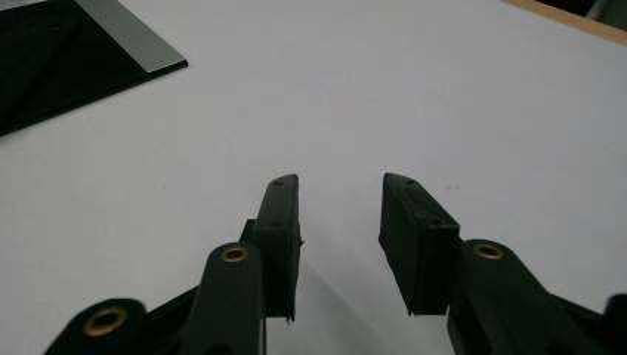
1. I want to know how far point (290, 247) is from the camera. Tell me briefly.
About 75 mm.
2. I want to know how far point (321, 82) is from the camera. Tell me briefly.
About 225 mm.
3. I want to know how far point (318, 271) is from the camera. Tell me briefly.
About 138 mm.
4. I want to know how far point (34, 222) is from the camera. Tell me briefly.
About 146 mm.
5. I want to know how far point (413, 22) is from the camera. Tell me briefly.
About 290 mm.
